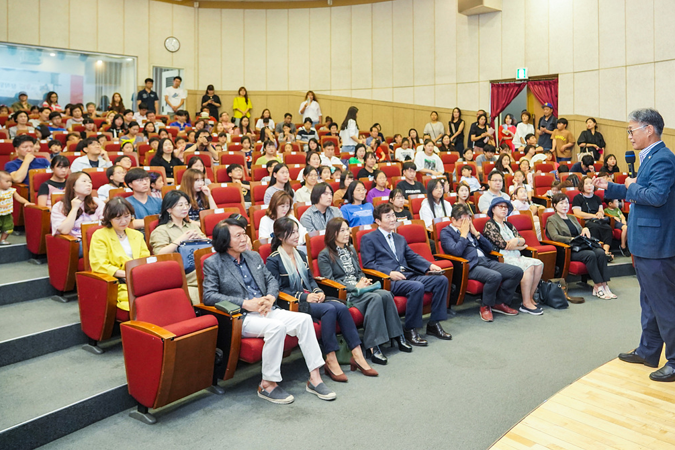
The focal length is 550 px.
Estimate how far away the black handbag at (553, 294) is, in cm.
486.3
